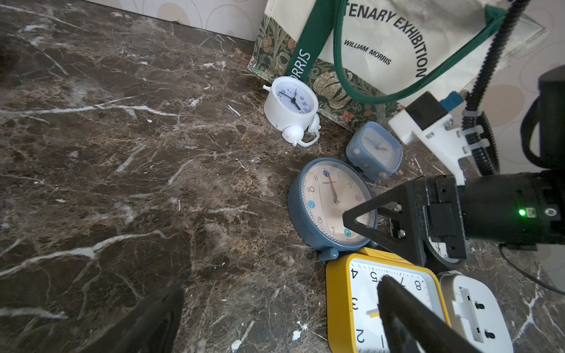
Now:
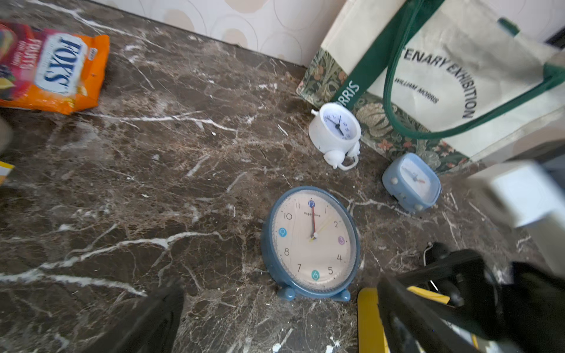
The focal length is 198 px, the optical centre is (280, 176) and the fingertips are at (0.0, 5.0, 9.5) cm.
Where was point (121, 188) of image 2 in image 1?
[25, 195]
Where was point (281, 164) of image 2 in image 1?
[234, 148]
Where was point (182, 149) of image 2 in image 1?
[109, 142]
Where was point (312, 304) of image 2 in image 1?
[275, 290]
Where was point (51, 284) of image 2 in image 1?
out of view
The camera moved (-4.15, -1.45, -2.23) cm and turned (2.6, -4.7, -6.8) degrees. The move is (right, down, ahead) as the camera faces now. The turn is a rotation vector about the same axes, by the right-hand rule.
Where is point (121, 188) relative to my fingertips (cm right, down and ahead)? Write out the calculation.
In image 1: (25, 195)
Lens distortion: small
With the camera's turn undone = (25, 195) rotated by (-2.6, 4.7, 6.8) degrees = (63, 175)
Parallax in x = 63 - 121 = -58 px
Pixels from centre = 63 - 280 = -217 px
Depth = (focal length * move right - pixels from centre * move ahead) / parallax = (198 * (-4.15) - (-217) * (-2.23)) / (-58) = (-821.7 - 483.91) / (-58) = -1305.61 / (-58) = 22.5 cm
Right of the camera = (x - centre x) * depth / focal length = (121 - 280) * 22.5 / 198 = -18.1 cm
Down from the camera = (y - centre y) * depth / focal length = (188 - 176) * 22.5 / 198 = 1.4 cm
From the fingertips = (right, down, depth) - fingertips = (-18.1, 1.4, 22.5) - (0.0, 5.0, 9.5) = (-18.1, -3.6, 13.0) cm
Would closing now pinch that exact spot? no
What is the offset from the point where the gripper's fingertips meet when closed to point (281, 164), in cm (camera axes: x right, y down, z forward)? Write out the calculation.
In image 1: (234, 148)
Lens distortion: small
With the camera's turn undone = (234, 148) rotated by (-2.6, 4.7, 6.8) degrees = (254, 153)
Parallax in x = 254 - 281 = -27 px
Pixels from centre = 254 - 280 = -26 px
Depth = (focal length * move right - pixels from centre * move ahead) / parallax = (198 * (-4.15) - (-26) * (-2.23)) / (-27) = (-821.7 - 57.98) / (-27) = -879.68 / (-27) = 32.6 cm
Right of the camera ≈ 0.2 cm
Down from the camera ≈ -1.8 cm
From the fingertips = (right, down, depth) - fingertips = (0.2, -1.8, 32.6) - (0.0, 5.0, 9.5) = (0.2, -6.8, 23.1) cm
Would closing now pinch that exact spot? no
